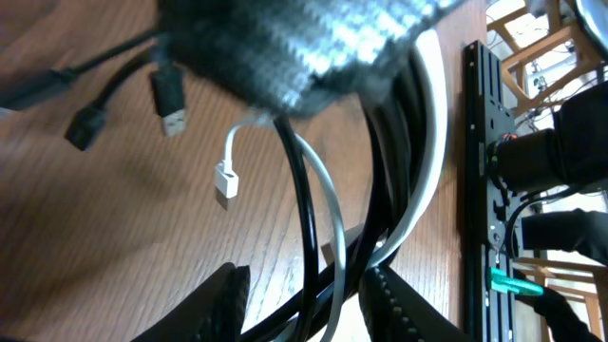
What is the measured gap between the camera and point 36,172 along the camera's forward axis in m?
0.16

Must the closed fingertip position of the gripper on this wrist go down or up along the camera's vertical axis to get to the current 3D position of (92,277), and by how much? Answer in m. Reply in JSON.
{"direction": "down", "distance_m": 0.024}

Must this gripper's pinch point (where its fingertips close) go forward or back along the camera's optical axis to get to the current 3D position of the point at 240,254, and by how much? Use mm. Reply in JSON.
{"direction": "forward", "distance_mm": 116}

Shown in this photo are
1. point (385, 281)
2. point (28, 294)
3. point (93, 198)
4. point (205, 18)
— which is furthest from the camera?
point (93, 198)

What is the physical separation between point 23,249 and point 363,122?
0.27 metres

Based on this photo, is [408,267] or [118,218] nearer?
[118,218]

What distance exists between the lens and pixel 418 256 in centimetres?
30.1

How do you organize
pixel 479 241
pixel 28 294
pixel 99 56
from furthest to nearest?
1. pixel 479 241
2. pixel 99 56
3. pixel 28 294

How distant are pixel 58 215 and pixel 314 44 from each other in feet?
0.63

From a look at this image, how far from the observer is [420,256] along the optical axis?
0.994ft

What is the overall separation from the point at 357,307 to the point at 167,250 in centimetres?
15.4

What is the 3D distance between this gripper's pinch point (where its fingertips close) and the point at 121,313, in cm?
13.3

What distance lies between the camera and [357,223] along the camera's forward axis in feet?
0.89

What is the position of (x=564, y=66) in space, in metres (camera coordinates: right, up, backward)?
(2.004, 0.817, -2.366)

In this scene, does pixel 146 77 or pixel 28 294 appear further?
pixel 146 77

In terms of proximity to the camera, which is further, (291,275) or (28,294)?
(291,275)

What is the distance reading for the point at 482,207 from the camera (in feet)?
1.12

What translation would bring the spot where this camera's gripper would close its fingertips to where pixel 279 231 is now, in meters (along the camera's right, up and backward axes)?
(-0.019, -0.011, -0.136)

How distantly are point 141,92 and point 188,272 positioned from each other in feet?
0.40

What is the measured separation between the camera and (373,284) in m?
0.09

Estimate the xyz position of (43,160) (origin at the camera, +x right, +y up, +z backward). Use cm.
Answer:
(-14.4, 0.6, -16.7)

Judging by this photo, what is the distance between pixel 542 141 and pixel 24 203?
1.395ft

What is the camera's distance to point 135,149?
0.19 m

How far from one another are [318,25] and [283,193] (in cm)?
21.3

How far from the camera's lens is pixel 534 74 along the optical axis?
2504 millimetres

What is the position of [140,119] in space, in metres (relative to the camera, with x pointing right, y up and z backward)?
(-0.108, 0.034, -0.199)

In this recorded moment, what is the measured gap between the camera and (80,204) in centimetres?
17.1
